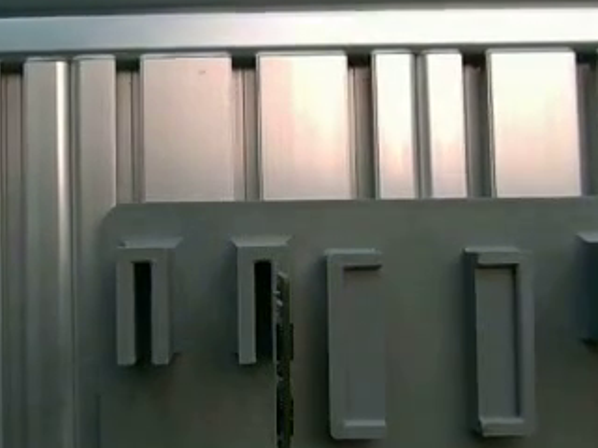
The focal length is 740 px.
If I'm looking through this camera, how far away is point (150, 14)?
about 25.5 centimeters

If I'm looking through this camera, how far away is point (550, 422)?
about 25.1 centimeters

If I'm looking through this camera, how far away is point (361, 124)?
about 25.8 centimeters

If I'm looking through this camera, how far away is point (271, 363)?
about 24.2 centimeters

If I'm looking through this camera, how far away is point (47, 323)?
about 24.1 centimeters

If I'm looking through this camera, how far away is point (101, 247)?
about 24.0 centimeters

